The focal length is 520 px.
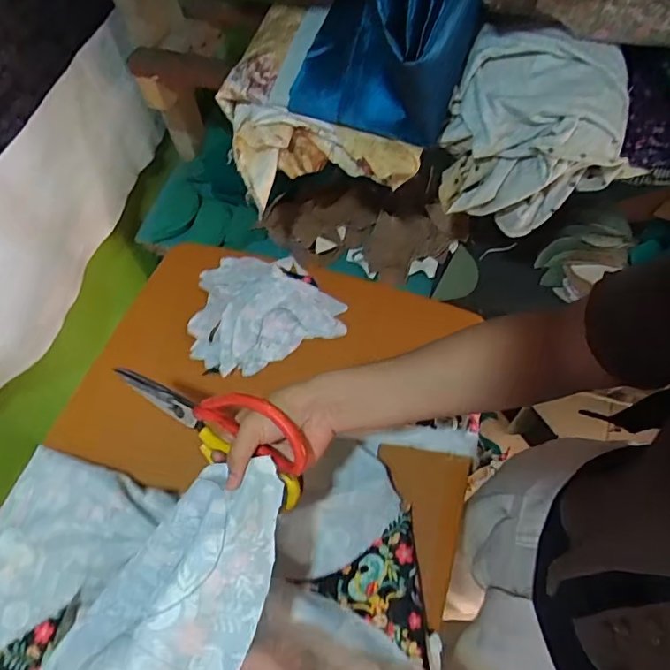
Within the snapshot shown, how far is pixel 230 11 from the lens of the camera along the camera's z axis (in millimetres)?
789

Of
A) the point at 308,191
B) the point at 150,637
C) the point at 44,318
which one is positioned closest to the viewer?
the point at 150,637

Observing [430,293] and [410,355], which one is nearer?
[410,355]

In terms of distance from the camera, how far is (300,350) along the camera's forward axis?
670 millimetres

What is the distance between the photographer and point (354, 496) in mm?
544

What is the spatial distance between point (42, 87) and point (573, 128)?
0.637 meters

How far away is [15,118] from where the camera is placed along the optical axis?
639 millimetres

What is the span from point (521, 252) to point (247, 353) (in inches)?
17.67

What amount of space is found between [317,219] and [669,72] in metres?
0.494

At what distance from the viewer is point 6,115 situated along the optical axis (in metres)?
0.629

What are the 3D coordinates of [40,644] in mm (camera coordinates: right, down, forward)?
(-293, 308, 517)

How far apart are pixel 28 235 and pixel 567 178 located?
686mm

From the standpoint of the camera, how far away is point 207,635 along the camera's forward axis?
38.0cm

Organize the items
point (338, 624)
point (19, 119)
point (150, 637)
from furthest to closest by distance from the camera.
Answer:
1. point (19, 119)
2. point (338, 624)
3. point (150, 637)

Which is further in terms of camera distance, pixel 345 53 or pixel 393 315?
pixel 393 315

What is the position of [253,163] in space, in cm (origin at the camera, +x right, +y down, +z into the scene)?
(-10.2, -21.3, 64.8)

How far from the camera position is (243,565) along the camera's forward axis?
395 mm

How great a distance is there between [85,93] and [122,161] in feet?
0.435

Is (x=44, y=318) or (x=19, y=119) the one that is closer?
(x=19, y=119)

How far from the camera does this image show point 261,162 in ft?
2.113

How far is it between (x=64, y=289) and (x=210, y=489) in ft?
1.662

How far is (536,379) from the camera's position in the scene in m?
0.404

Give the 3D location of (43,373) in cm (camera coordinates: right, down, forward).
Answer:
(-47.4, 6.3, 84.5)
